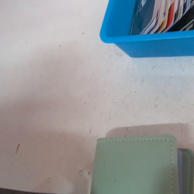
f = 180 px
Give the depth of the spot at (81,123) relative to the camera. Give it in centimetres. 18.9 cm
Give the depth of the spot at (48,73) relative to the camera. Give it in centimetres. 24.5 cm
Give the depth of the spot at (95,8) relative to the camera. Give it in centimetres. 23.8 cm
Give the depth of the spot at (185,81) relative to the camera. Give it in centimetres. 14.2 cm
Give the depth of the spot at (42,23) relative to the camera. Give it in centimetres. 29.2 cm
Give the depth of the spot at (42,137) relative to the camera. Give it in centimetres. 21.3 cm
